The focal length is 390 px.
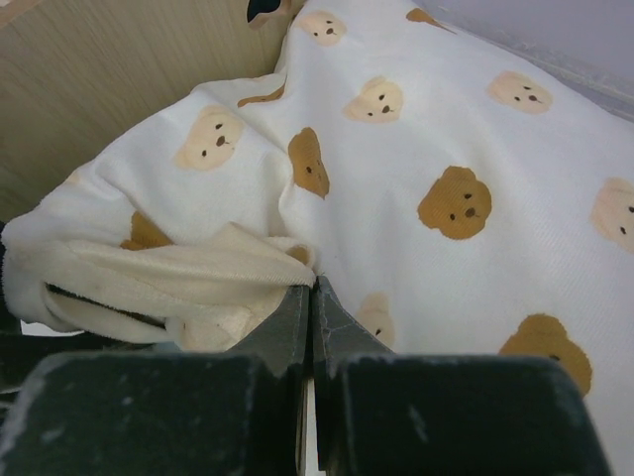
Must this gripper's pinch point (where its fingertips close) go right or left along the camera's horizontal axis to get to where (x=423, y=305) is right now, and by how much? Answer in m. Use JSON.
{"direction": "right", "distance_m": 0.049}

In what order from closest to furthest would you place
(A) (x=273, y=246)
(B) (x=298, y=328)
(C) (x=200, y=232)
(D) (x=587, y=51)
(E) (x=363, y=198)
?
(B) (x=298, y=328) < (A) (x=273, y=246) < (C) (x=200, y=232) < (E) (x=363, y=198) < (D) (x=587, y=51)

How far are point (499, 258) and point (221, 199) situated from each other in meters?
0.13

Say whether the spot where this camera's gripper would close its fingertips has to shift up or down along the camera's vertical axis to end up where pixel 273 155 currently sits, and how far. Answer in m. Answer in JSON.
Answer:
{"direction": "up", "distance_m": 0.057}

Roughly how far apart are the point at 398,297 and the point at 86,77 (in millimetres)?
218

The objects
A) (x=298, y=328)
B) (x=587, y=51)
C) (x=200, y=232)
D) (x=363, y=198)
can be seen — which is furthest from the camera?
(x=587, y=51)

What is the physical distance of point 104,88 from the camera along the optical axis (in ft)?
0.79

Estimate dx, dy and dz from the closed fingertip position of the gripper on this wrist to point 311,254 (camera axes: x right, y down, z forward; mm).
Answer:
(0, -11, 9)

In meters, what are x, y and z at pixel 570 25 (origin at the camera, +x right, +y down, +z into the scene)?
(0.288, -0.243, 0.436)

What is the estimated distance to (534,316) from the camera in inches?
6.34

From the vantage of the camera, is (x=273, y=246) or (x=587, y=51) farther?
(x=587, y=51)

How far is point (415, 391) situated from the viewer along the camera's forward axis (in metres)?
0.03

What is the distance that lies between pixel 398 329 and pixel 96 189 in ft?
0.50

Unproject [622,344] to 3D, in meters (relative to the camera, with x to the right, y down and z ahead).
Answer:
(0.122, 0.042, 0.152)

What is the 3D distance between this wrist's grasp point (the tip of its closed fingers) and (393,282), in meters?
0.05

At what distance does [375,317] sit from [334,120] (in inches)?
4.49

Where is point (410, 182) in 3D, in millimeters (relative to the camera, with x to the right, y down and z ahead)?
(48, -29, 199)

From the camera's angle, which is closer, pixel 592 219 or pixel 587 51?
pixel 592 219

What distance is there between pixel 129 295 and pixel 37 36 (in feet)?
0.49

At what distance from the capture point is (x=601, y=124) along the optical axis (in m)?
0.20

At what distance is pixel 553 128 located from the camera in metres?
0.20

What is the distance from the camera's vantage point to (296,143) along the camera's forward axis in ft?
0.64

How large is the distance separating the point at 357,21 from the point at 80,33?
0.17 meters

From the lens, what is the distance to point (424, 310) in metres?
0.17

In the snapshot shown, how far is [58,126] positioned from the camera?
232 mm

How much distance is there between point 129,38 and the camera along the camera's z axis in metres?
0.23

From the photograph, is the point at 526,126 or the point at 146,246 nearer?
the point at 146,246
